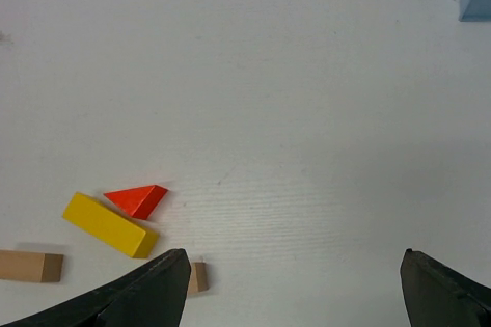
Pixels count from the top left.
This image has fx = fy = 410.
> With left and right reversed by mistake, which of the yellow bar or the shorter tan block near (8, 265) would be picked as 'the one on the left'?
the yellow bar
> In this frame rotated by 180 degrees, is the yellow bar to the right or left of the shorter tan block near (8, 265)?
left
